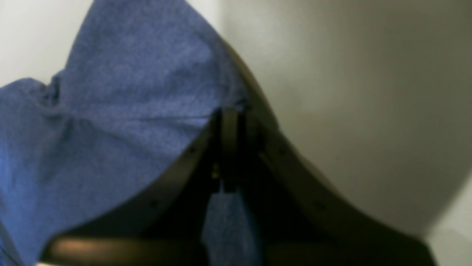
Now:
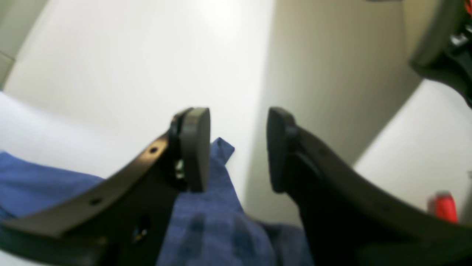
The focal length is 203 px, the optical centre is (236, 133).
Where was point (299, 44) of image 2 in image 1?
out of view
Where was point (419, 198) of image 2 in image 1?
out of view
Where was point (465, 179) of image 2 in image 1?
out of view
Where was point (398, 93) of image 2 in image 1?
out of view
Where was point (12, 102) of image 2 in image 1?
out of view
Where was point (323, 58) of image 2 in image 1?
out of view
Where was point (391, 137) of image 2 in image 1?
out of view
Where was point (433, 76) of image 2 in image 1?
out of view
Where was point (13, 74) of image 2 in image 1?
out of view
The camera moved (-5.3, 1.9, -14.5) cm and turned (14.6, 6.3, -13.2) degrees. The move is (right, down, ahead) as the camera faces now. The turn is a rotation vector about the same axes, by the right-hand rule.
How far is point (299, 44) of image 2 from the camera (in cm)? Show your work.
In image 1: out of view, so can't triangulate
Estimated depth ≈ 30.0 cm
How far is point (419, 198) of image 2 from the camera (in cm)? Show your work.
In image 1: out of view, so can't triangulate
Estimated depth ≈ 20.9 cm
